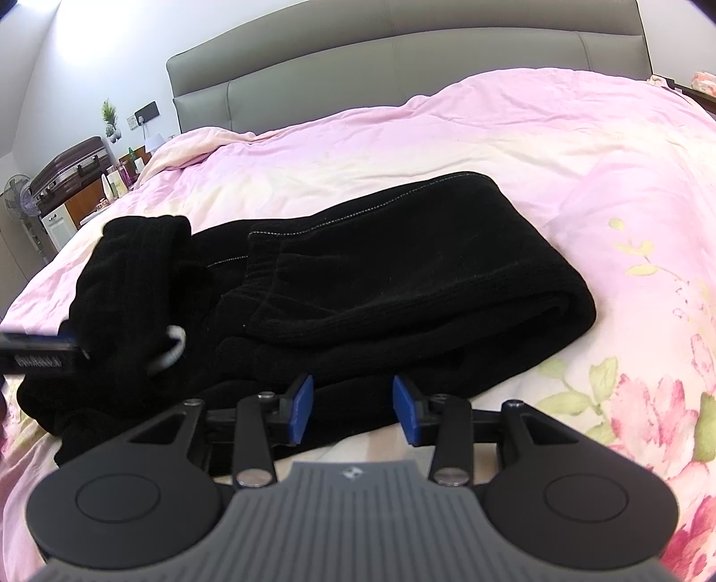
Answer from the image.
Question: delta depth the point at (153, 62) vs the point at (194, 133) (millimeters)? Digits only.
Answer: 264

Question: delta depth the point at (258, 146) vs the point at (525, 148) (millimeters)? Digits only.
Answer: 322

Question: delta depth the point at (381, 362) vs the point at (586, 524) (millimeters)? Digits only.
Answer: 95

Question: depth of the point at (562, 286)
In millimeters, please. Digits only.
Answer: 135

Question: How far from the point at (562, 286) is the point at (525, 148) (millimeters)? Digits only.
Answer: 334

Question: Roughly how far is the point at (381, 362) from the point at (194, 133) in the actual scene (millimeters)? Digits only.
Answer: 936

